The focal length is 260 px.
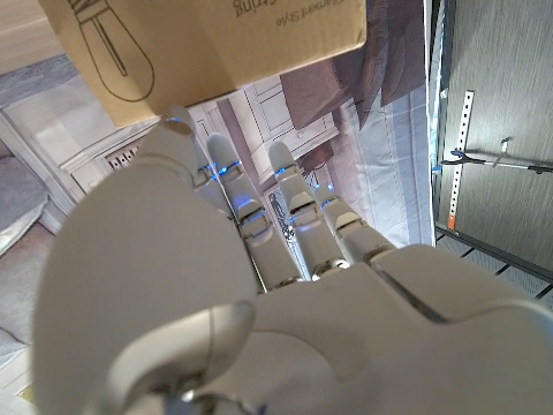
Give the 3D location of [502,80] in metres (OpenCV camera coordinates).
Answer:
(1.100, -0.572, 1.389)

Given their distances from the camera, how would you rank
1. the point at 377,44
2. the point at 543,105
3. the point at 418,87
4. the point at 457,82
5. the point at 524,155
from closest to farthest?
1. the point at 377,44
2. the point at 418,87
3. the point at 543,105
4. the point at 524,155
5. the point at 457,82

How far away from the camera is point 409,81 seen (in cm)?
63.7

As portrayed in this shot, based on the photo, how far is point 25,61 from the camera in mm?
307

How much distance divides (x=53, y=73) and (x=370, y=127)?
0.62 metres

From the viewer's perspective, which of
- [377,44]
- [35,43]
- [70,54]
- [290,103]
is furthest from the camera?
[377,44]

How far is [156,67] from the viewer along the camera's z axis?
5.25 inches

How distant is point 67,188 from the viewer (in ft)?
1.30

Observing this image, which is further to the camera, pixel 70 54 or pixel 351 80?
pixel 351 80

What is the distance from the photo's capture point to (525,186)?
148.0 centimetres

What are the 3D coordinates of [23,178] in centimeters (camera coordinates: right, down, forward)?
(-39.5, -4.2, 36.5)

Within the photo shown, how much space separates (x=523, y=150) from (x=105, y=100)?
6.144 feet

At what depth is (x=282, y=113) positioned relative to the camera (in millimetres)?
533

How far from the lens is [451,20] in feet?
4.82

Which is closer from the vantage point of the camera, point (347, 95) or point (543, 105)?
point (347, 95)

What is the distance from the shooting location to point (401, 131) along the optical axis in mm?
691

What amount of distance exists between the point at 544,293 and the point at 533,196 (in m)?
0.51

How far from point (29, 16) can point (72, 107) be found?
0.21 meters

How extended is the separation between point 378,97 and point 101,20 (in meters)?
0.61

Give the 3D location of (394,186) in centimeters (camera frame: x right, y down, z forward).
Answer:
(32.0, -5.2, 74.0)

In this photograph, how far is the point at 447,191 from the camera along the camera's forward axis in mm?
1879

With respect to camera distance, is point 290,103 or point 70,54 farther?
point 290,103

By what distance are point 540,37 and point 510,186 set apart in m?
0.66
